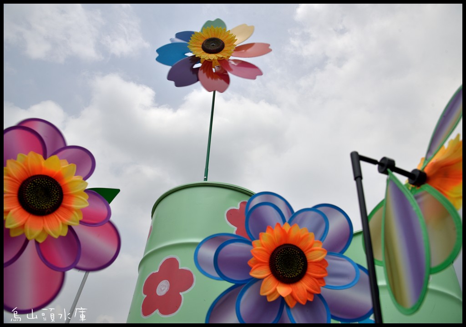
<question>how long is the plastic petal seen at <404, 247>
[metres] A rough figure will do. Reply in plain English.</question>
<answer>Along its longest axis, the plastic petal seen at <404, 247> measures 0.24 metres.</answer>
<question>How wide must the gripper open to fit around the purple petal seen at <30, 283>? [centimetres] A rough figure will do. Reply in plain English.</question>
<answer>Measured across, the purple petal seen at <30, 283> comes to 12 centimetres.</answer>
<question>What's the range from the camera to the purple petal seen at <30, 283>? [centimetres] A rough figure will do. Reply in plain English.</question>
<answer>The purple petal seen at <30, 283> lies at roughly 109 centimetres from the camera.</answer>
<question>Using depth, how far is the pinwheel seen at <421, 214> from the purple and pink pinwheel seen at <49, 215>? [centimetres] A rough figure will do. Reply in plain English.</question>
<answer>The pinwheel seen at <421, 214> and the purple and pink pinwheel seen at <49, 215> are 71 centimetres apart.</answer>
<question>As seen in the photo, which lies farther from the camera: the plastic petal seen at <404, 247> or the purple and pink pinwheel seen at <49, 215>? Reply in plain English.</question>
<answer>In this photo, of the plastic petal seen at <404, 247> and the purple and pink pinwheel seen at <49, 215>, the more distant one is the purple and pink pinwheel.</answer>
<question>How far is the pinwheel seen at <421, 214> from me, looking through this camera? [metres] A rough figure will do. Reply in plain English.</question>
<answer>The depth of the pinwheel seen at <421, 214> is 0.92 metres.</answer>
